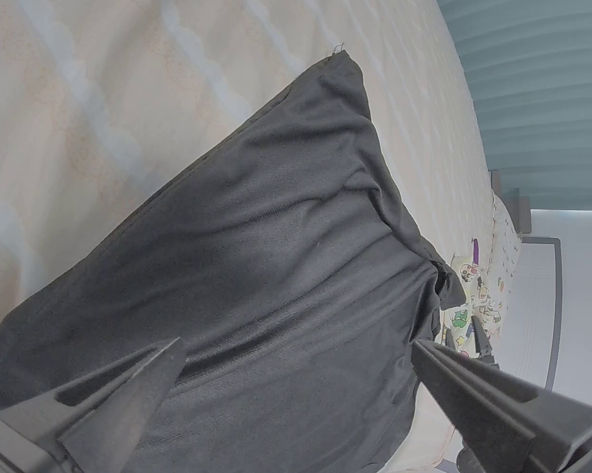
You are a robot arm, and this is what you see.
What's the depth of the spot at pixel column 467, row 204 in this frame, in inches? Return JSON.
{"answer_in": 25.7}
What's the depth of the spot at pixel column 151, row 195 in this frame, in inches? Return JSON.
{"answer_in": 4.7}
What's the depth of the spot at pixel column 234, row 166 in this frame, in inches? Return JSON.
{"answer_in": 5.7}
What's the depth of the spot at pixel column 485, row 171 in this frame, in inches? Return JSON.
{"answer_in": 40.6}
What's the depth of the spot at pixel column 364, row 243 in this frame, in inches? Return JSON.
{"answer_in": 9.7}
